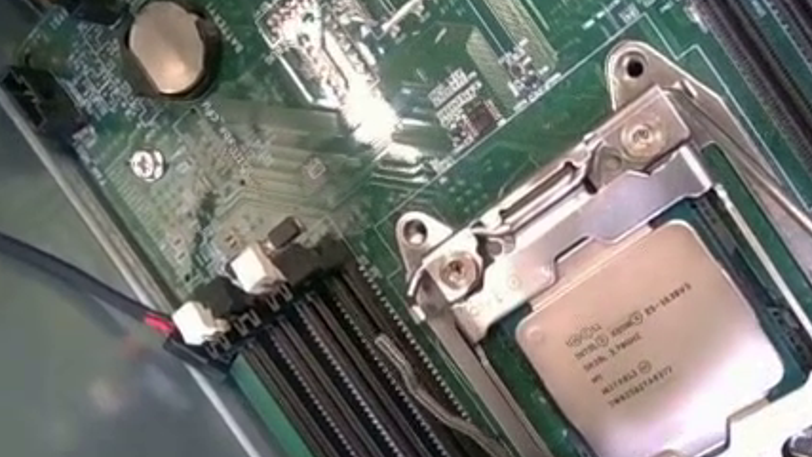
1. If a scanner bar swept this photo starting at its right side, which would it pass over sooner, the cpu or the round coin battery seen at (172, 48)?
the cpu
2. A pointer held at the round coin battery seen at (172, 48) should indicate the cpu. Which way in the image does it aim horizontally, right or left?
right
